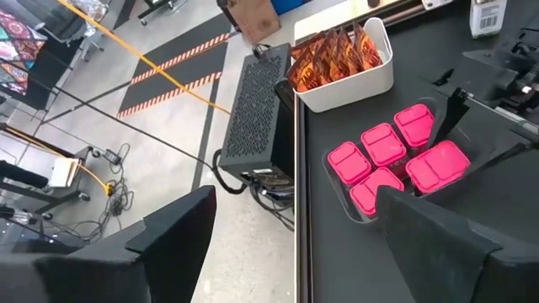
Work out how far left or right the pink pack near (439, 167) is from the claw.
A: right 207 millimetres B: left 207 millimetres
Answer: A: right 207 millimetres
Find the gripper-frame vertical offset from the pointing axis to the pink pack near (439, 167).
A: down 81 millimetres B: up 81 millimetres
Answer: A: down 81 millimetres
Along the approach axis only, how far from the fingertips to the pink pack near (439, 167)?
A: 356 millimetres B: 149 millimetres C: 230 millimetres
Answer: C: 230 millimetres
